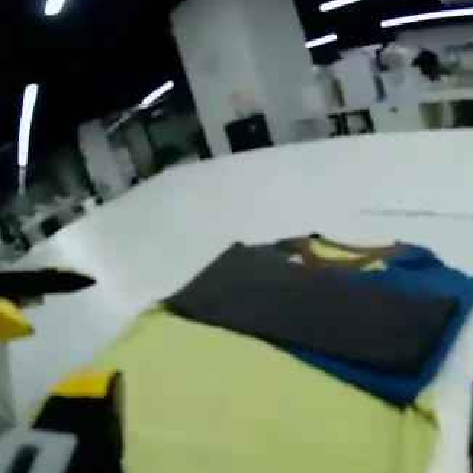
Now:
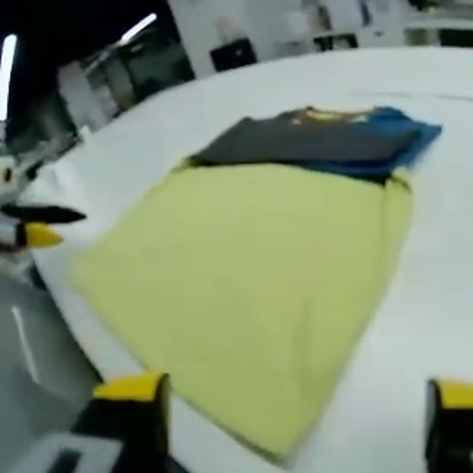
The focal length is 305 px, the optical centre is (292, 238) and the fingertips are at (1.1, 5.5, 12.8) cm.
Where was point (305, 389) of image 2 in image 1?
out of view
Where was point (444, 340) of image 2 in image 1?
out of view
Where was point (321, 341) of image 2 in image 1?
out of view
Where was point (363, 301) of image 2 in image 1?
out of view
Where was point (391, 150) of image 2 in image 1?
[416, 346]
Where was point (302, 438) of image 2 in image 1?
out of view
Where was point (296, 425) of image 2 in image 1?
out of view
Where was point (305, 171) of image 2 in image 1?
[302, 364]
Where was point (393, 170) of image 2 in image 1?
[417, 393]
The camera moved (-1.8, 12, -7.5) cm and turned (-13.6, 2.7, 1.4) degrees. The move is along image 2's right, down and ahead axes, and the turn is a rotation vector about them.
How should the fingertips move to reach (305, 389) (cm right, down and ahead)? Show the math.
Match in image 1: out of view, so can't triangulate
Depth by eye ≈ 15.4 cm
Right of the camera ≈ 0.7 cm
Down from the camera ≈ 8.3 cm
From the fingertips = (right, down, depth) - fingertips = (0.7, 8.3, 15.4) - (1.1, 5.5, 12.8) = (-0.4, 2.8, 2.6) cm
Would closing now pinch that exact spot? no
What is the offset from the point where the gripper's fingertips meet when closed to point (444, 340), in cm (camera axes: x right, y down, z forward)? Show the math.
Match in image 1: out of view, so can't triangulate
Depth by eye ≈ 15.3 cm
Right of the camera ≈ 8.8 cm
Down from the camera ≈ 5.8 cm
From the fingertips = (right, down, depth) - fingertips = (8.8, 5.8, 15.3) - (1.1, 5.5, 12.8) = (7.7, 0.3, 2.5) cm
Would closing now pinch that exact spot? no
